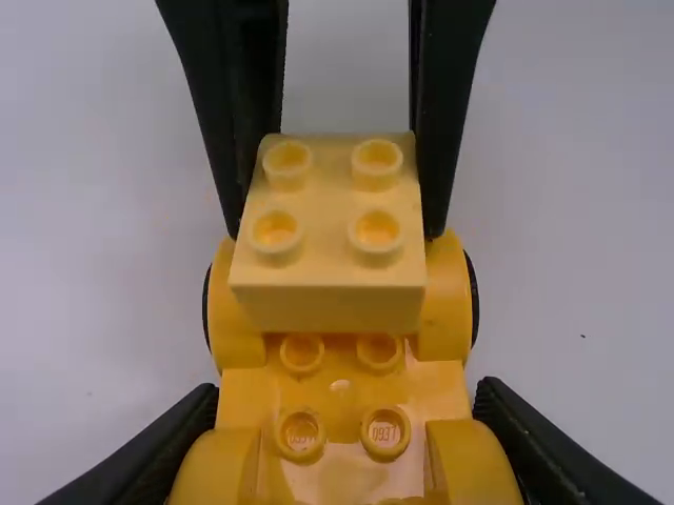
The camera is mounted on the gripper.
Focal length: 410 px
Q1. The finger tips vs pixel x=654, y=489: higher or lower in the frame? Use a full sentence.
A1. The finger tips are higher in the frame.

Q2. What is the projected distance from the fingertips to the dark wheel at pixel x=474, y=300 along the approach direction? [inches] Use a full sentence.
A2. Along the tool axis, the dark wheel at pixel x=474, y=300 sits beyond the tool tip by 0.3 inches.

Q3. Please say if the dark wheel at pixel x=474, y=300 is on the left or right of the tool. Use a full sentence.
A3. To grasp the dark wheel at pixel x=474, y=300, the jaws have to slide right.

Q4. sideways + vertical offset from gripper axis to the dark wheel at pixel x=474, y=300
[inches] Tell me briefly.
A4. Go 1.1 inches right and 0.9 inches up.

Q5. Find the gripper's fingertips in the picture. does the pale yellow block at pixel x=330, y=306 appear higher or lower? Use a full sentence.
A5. In the picture, the pale yellow block at pixel x=330, y=306 appears higher than the gripper's fingertips.

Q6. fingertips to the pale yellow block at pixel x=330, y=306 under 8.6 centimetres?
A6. Yes.

